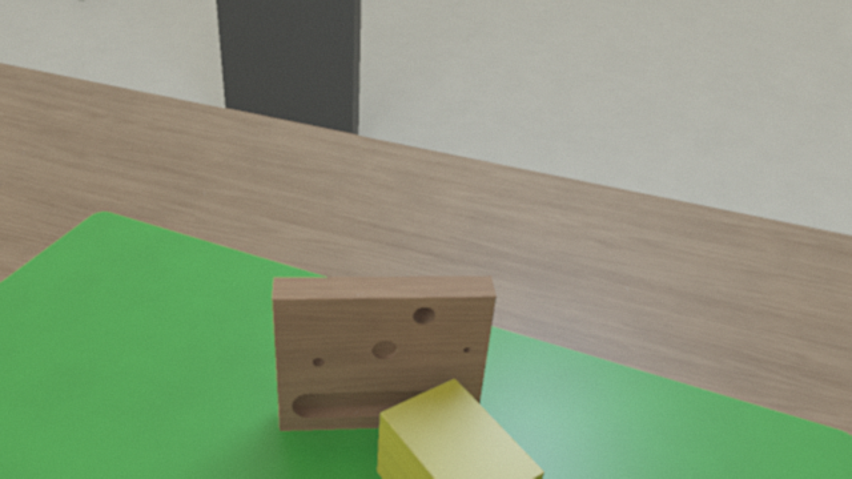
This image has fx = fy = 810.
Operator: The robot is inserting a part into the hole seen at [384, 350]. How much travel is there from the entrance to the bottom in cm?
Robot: ~0.4 cm
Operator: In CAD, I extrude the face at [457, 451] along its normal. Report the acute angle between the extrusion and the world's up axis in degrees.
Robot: ~0°
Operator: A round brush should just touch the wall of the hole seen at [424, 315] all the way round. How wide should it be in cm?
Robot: ~1.4 cm
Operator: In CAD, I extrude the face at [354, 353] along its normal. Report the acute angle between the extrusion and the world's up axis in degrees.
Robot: ~90°
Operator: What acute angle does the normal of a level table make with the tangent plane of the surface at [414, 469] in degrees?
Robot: ~0°
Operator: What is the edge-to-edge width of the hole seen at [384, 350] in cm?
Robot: ~1.6 cm
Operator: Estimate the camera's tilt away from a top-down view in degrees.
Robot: ~55°
